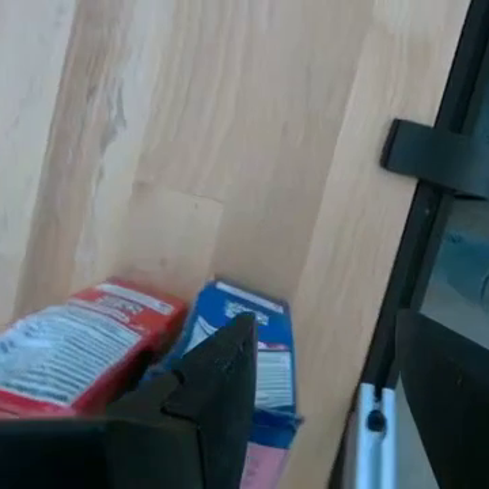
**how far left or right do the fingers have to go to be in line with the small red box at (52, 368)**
Left 83 mm

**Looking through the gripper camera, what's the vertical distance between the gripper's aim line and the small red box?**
Down 27 mm

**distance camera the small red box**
~137 mm

